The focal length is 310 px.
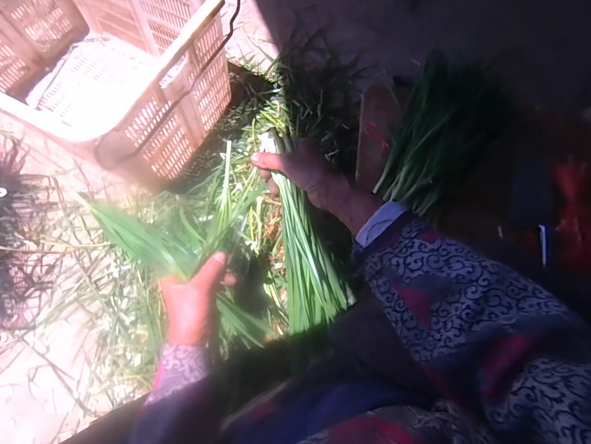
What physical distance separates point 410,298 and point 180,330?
270mm

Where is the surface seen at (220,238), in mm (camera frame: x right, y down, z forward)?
(-102, 22, 428)

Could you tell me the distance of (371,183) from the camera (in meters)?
0.618

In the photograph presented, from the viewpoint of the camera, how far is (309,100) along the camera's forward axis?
103.5 cm

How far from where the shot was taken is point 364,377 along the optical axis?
340 mm

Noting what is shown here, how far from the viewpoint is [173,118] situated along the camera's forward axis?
2.510 ft

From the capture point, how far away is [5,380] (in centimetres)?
75.1

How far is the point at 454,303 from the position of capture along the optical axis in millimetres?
317

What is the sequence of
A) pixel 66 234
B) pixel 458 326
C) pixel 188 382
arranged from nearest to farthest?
pixel 458 326
pixel 188 382
pixel 66 234

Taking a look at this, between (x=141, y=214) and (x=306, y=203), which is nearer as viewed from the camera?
(x=306, y=203)

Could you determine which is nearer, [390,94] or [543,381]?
[543,381]

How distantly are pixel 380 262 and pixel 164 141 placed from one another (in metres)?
0.634

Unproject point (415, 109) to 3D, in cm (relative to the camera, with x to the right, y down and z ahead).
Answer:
(25.6, -23.9, 67.0)

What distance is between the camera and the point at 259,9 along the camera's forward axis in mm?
1198

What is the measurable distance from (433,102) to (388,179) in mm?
229

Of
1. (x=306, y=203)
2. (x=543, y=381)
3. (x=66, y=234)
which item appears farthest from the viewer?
(x=66, y=234)

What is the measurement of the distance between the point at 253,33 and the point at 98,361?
1.154m

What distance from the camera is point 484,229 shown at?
63.6cm

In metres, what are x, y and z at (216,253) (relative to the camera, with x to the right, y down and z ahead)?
(-0.106, 0.042, 0.424)

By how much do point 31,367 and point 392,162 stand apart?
0.960 metres

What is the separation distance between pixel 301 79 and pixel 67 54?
2.668ft

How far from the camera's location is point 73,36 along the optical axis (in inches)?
43.51

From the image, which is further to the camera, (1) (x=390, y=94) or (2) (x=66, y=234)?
(2) (x=66, y=234)
